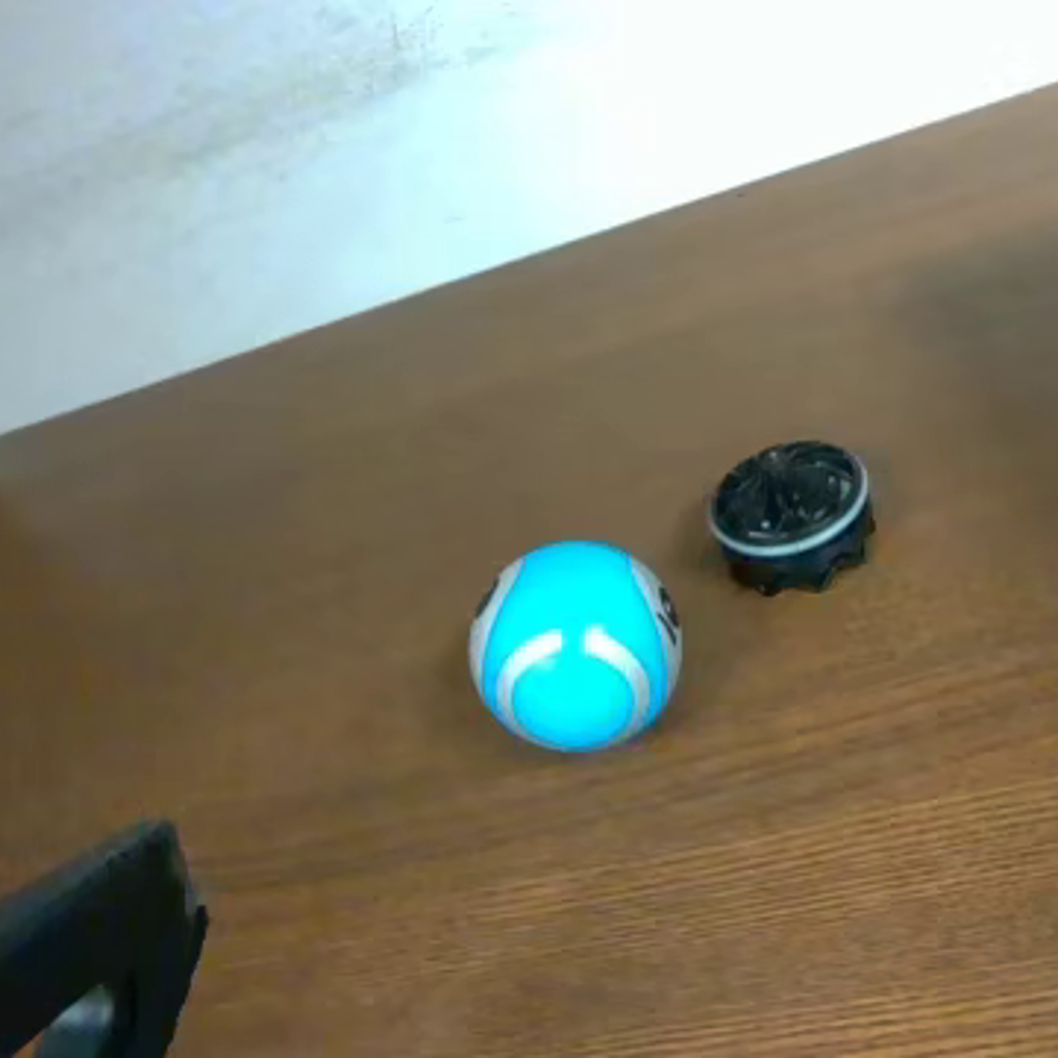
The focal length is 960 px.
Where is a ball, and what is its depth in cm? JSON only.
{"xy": [577, 645], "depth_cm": 25.0}
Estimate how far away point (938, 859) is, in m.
0.23
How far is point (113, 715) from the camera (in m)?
0.38
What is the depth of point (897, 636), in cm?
27.9
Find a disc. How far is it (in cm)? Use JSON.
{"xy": [789, 512], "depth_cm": 30.4}
